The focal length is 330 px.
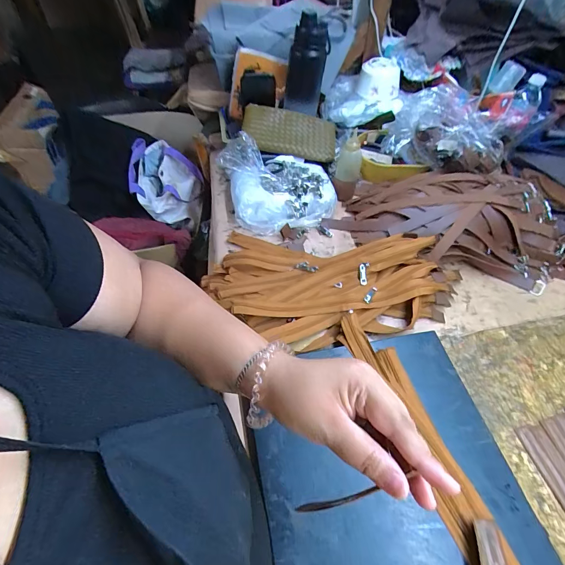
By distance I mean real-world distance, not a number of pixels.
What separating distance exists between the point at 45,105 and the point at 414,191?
1.273m

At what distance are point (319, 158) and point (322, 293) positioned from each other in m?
0.330

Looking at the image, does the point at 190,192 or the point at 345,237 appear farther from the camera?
the point at 190,192

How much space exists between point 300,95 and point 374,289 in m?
0.523

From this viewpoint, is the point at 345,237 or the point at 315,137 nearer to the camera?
the point at 345,237

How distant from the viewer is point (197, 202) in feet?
2.791

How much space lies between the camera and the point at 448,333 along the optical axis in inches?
20.92

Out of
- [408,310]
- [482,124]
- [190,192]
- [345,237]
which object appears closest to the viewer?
[408,310]

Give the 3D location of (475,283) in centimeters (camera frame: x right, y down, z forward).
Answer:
(34.7, 0.2, 59.8)

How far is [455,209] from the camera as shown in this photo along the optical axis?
1.984 feet

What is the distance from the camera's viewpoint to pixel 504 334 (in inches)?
20.96

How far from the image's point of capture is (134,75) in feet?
4.216

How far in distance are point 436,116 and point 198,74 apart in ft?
2.297

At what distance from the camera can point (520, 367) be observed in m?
0.497

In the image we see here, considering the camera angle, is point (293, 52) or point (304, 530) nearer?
point (304, 530)

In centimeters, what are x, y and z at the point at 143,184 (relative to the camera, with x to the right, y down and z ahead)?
(-35.3, -25.1, 84.7)

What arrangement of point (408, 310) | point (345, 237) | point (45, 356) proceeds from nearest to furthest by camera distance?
point (45, 356), point (408, 310), point (345, 237)

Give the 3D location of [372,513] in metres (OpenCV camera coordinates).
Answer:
(0.097, 0.250, 0.361)

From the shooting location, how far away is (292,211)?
2.143 feet

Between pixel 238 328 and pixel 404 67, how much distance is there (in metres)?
0.800

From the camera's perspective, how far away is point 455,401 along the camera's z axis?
1.462 feet

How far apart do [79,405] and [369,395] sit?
183 millimetres

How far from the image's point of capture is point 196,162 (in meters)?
0.862
